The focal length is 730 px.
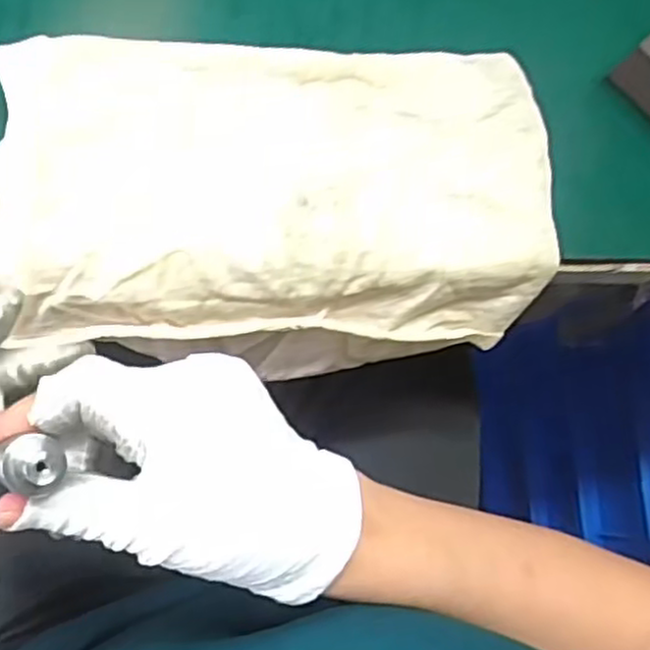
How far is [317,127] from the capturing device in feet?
1.110

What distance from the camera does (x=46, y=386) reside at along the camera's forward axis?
8.68 inches

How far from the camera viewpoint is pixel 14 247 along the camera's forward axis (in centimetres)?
29.6

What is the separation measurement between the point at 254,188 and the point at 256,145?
0.020 meters

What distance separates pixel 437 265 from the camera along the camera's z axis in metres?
0.340

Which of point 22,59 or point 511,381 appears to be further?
point 511,381

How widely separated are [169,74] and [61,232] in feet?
0.287

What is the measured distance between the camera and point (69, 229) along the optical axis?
0.298 m

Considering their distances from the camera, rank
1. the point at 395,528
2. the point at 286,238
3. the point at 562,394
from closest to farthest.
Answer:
the point at 395,528
the point at 286,238
the point at 562,394

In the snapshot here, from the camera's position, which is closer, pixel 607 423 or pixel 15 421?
pixel 15 421

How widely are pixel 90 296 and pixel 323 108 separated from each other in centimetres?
13.3

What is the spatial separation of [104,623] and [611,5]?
41.4 centimetres

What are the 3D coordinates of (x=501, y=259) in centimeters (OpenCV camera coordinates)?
(7.6, -2.8, 34.8)

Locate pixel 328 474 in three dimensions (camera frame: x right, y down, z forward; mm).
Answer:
(1, 57, 278)

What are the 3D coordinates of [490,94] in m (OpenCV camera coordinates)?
(0.070, -0.100, 0.352)

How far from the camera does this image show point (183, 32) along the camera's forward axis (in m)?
0.346

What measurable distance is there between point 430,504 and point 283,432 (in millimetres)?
71

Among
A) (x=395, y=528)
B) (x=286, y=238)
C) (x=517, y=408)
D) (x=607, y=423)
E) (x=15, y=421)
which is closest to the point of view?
(x=15, y=421)

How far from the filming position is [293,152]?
334 mm

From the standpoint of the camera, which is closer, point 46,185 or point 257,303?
point 46,185

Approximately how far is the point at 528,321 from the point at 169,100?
0.637 m

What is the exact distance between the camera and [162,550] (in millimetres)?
232

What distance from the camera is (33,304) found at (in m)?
0.306
